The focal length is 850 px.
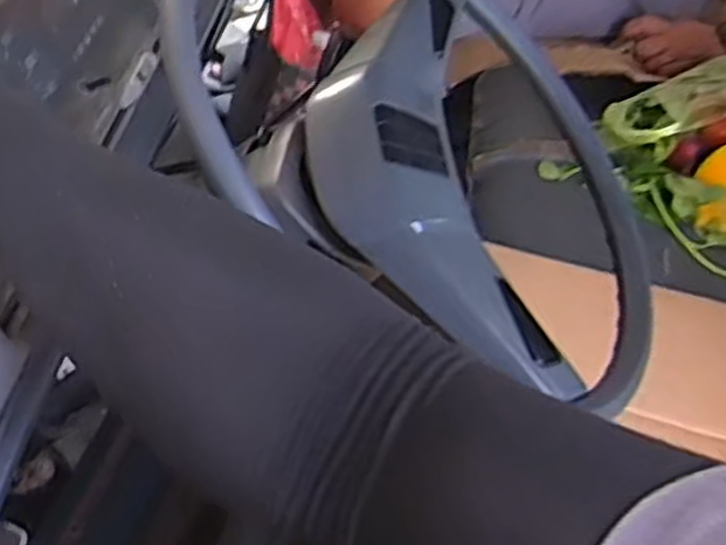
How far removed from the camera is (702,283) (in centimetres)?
93.1

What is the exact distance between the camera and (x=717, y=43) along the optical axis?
1.173m

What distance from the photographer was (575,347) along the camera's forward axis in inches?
34.76

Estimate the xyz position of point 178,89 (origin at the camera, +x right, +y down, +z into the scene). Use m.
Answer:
(-0.092, -0.091, 0.405)

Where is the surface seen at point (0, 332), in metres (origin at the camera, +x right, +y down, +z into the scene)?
(-0.201, 0.034, 0.450)

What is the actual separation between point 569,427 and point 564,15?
3.392 ft

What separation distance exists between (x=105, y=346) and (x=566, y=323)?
626 mm

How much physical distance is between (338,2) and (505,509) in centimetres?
103.7

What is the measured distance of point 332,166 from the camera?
0.543 metres

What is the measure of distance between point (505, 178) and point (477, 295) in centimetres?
50.7

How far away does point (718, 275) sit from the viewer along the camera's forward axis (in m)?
0.940

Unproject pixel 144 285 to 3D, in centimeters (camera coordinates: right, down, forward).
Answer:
(-8.6, 0.5, 32.7)

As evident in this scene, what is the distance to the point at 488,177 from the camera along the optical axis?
1.007m

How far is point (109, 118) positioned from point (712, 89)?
2.075ft

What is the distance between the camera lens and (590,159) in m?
0.684

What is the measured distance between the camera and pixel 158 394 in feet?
1.102

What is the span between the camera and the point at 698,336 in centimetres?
88.1
